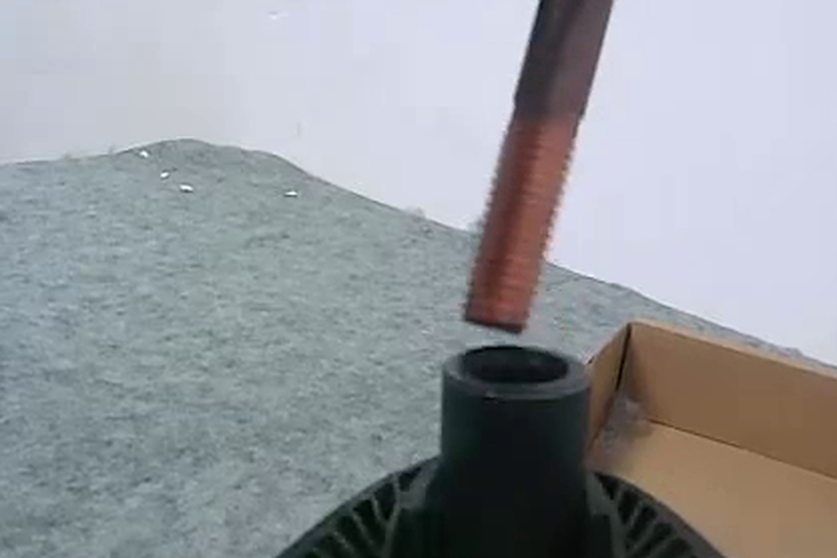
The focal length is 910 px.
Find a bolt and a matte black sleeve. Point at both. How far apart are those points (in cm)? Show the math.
Bolt: at (536, 141), depth ≈ 10.9 cm
Matte black sleeve: at (510, 468), depth ≈ 10.5 cm
Difference in the image plane ≈ 3.8 cm
Depth difference = 10.9 - 10.5 = 0.4 cm
Total distance = √(difference in the image plane² + depth difference²) = √(3.8² + 0.4²) = 3.8 cm
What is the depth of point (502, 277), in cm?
11.0
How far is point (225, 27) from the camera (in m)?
0.639
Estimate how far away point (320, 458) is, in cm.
31.4
